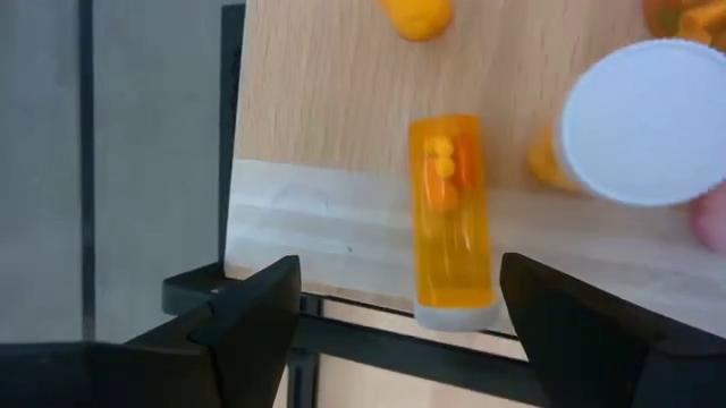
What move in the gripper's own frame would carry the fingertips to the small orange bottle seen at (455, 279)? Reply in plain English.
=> 1.6 centimeters right, 0.1 centimeters down and 0.3 centimeters back.
